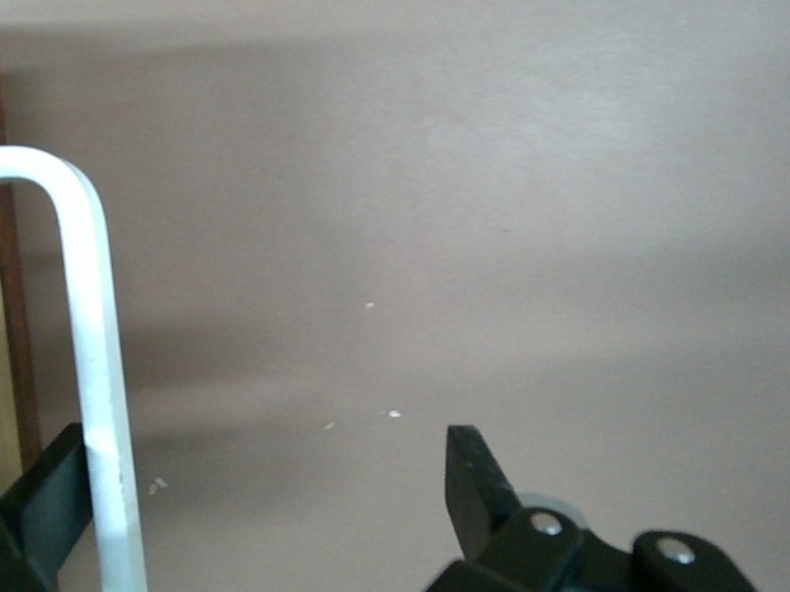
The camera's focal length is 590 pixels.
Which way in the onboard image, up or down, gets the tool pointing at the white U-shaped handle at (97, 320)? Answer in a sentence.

Shift up.

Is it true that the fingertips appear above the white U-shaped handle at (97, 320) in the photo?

No.

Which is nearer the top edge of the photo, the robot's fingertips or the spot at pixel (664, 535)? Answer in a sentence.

The robot's fingertips are nearer the top of the photo than the spot at pixel (664, 535).

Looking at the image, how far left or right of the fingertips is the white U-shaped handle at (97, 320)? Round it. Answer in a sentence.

My estimate is 4 cm left.

